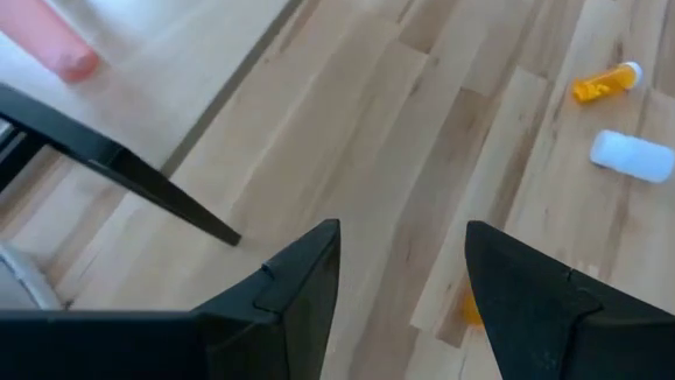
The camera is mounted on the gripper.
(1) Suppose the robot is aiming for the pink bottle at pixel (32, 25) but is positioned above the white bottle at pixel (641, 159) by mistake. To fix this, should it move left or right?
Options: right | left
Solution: left
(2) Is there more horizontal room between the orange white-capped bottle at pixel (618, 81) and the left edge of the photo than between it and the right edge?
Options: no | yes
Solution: yes
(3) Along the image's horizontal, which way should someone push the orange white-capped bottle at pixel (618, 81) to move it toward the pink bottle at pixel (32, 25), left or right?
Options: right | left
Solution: left
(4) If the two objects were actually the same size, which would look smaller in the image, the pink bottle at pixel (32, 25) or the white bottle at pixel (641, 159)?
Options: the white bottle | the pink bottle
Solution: the white bottle
